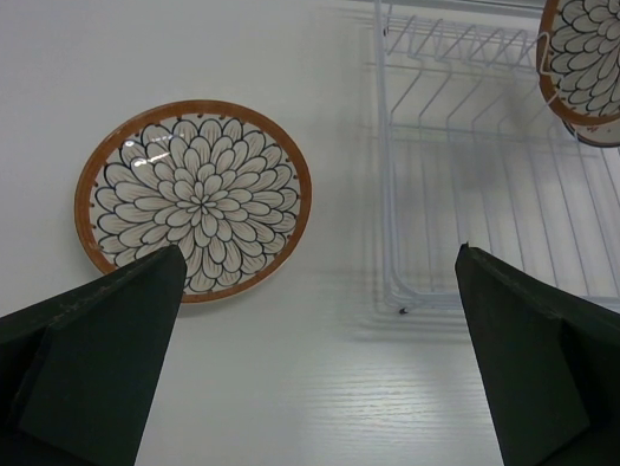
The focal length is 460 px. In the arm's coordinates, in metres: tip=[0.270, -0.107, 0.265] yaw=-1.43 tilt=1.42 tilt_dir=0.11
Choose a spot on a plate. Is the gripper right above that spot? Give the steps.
Plate: pixel (204, 176)
Going straight down, the gripper lands at: (279, 392)
Gap right in the picture ≈ -0.083 m
Gap up in the picture ≈ 0.192 m
Picture right, in the arm's axes = (cos(yaw), sin(yaw)) = (cos(-1.43), sin(-1.43)) = (0.140, -0.990)
Picture up, in the arm's axes = (-sin(yaw), cos(yaw)) = (0.990, 0.140)
Move = gap right × picture right + gap up × picture up = -0.083 × (0.140, -0.990) + 0.192 × (0.990, 0.140) = (0.178, 0.109) m
Goal = tip + move = (0.270, -0.107) + (0.178, 0.109) = (0.448, 0.002) m
Length of the move = √(0.178² + 0.109²) = 0.209 m
Lined up (within 0.02 m)? 0.209 ≥ 0.02, so no
